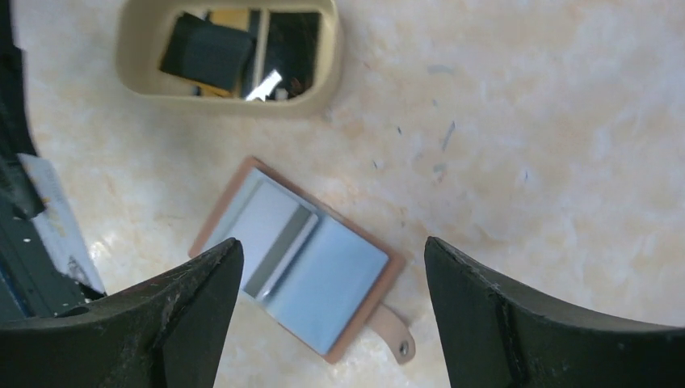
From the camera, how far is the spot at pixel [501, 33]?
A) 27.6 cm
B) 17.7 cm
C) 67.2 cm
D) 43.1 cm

A

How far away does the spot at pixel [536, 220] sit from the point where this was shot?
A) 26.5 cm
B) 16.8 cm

A

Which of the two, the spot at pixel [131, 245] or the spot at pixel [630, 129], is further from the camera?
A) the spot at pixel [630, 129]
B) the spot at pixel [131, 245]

B

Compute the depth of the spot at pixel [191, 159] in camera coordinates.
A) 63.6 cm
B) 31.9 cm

B

